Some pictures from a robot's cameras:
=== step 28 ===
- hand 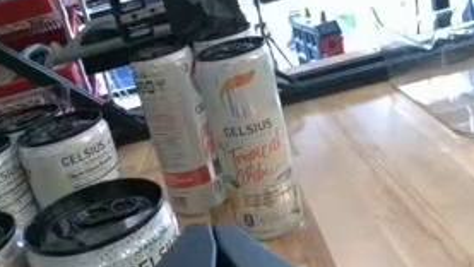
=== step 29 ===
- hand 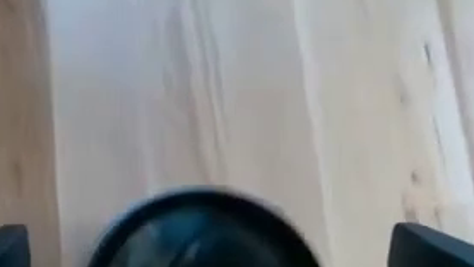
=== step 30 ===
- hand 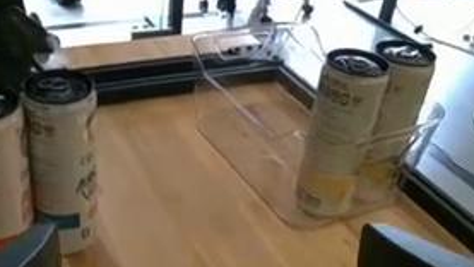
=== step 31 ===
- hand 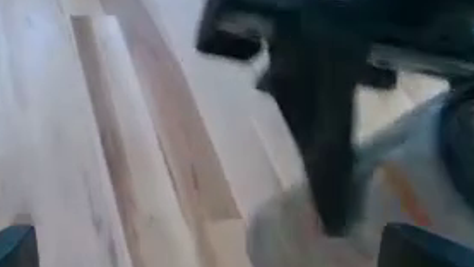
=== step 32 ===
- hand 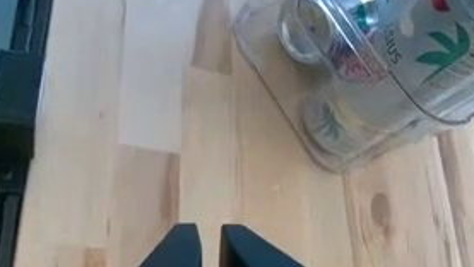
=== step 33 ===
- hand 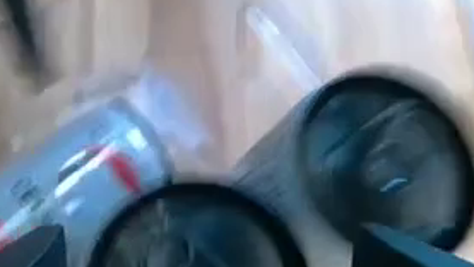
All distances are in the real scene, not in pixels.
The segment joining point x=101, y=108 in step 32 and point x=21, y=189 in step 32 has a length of 7.6cm.
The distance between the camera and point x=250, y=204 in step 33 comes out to 13.7cm.
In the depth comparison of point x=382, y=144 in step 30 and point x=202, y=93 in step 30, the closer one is point x=382, y=144 in step 30.
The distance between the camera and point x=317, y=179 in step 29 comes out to 29.9cm.
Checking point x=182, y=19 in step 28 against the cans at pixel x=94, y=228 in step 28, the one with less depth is the cans at pixel x=94, y=228 in step 28.
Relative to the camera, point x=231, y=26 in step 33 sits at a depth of 34.0cm.
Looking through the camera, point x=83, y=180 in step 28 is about 31.7cm away.
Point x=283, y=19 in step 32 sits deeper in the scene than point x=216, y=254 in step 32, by 11.3cm.
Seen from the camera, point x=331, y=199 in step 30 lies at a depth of 55.2cm.
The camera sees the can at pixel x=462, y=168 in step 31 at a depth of 18.8cm.
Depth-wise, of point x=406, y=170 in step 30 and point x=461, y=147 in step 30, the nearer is point x=406, y=170 in step 30.
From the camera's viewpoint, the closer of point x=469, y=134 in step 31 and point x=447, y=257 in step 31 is point x=447, y=257 in step 31.
